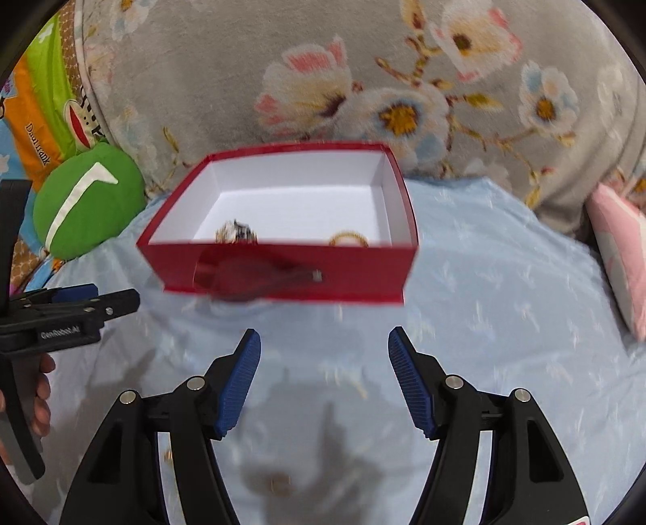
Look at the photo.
Question: Is the spot at pixel 412,93 more remote from the camera than the spot at pixel 512,307? Write 1 for yes and 0 for no.
Answer: 1

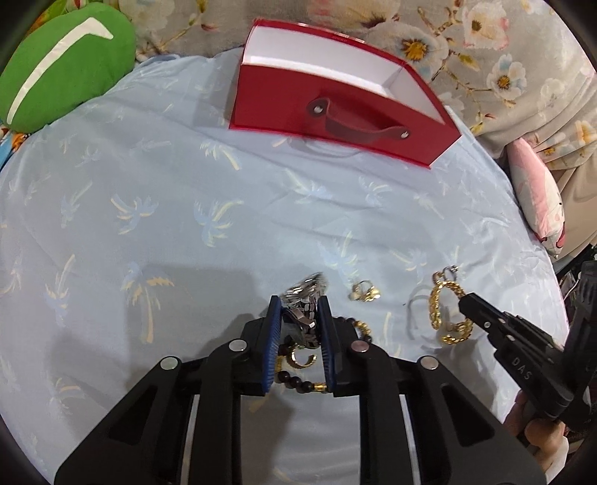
Question: Is the spot at pixel 217,281 more remote from the camera than the spot at pixel 419,310? Write 1 for yes and 0 for no.
Answer: 0

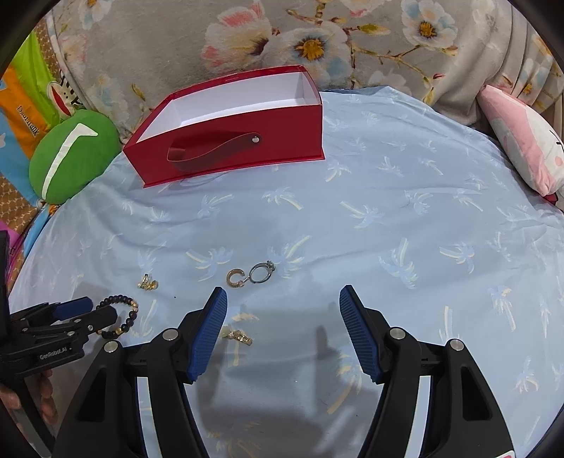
Question: Is the spot at pixel 321,348 more remote from the camera than the spot at pixel 345,210? Write 1 for yes and 0 for no.
Answer: 0

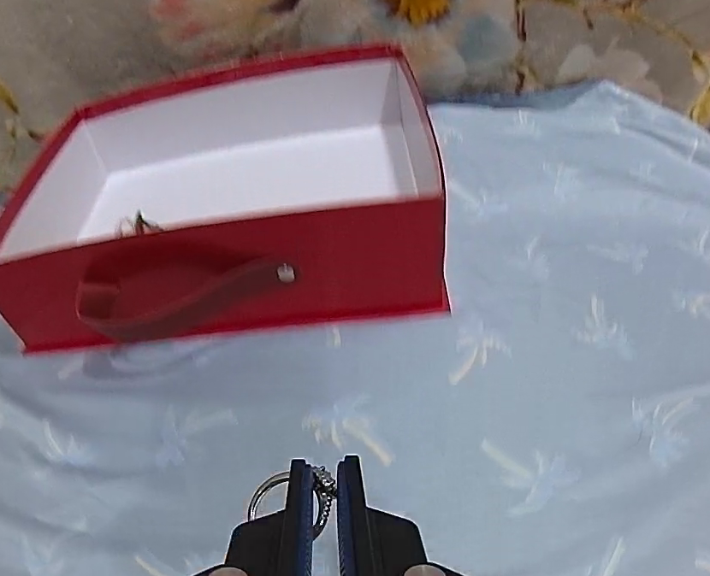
Question: Is the spot at pixel 122,555 more remote from the camera than the spot at pixel 531,212? Write 1 for yes and 0 for no.
Answer: 0

